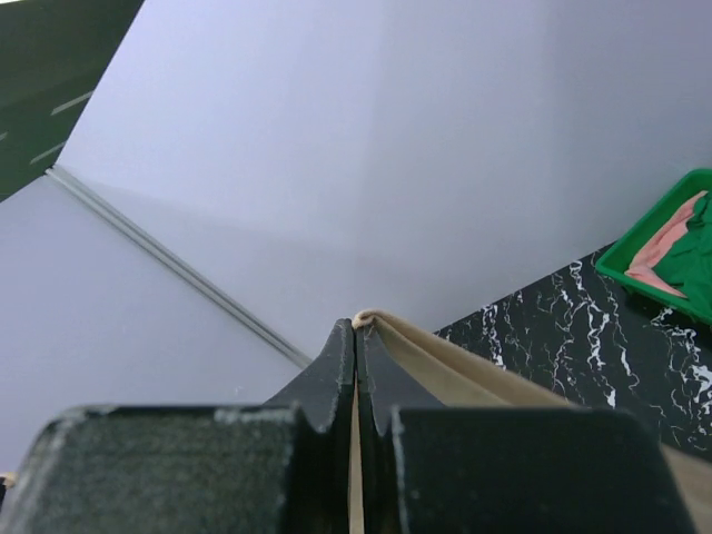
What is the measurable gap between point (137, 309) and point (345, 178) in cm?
57.6

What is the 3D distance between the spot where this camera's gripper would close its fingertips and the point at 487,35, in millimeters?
692

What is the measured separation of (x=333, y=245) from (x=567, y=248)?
1.662ft

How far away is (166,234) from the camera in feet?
3.50

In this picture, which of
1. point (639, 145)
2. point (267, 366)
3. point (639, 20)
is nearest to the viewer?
point (639, 20)

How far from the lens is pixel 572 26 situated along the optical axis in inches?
25.81

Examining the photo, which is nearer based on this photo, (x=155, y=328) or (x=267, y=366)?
(x=155, y=328)

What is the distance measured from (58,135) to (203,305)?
194.6cm

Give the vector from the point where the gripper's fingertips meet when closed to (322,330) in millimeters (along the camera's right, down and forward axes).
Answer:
(-104, 144, 1055)

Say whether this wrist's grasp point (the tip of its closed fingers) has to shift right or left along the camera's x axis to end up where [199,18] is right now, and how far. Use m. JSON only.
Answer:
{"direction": "left", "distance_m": 0.272}

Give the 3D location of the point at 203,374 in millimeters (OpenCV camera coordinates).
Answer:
(-380, 248, 1048)

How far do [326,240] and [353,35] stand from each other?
0.43m

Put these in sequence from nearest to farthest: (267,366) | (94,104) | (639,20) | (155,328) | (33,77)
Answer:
(639,20) < (94,104) < (155,328) < (267,366) < (33,77)

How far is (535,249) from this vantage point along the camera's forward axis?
0.93m

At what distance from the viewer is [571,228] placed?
88.0 cm

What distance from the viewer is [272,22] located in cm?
72.0

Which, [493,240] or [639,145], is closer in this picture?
[639,145]

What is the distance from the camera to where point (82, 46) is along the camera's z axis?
7.490 feet

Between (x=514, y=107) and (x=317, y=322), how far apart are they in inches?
28.15

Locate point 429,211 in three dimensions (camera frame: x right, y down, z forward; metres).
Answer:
(0.144, -0.124, 0.907)

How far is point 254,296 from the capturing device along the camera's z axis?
1155 millimetres

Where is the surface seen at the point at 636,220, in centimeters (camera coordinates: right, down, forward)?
(54.1, -10.0, 84.5)

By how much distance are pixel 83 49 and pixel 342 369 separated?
2.91 metres

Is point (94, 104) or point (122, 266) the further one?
point (122, 266)

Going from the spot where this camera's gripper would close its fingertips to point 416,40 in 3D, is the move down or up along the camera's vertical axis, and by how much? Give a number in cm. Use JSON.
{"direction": "up", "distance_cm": 39.5}

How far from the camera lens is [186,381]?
1013mm

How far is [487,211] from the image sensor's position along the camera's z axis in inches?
34.83
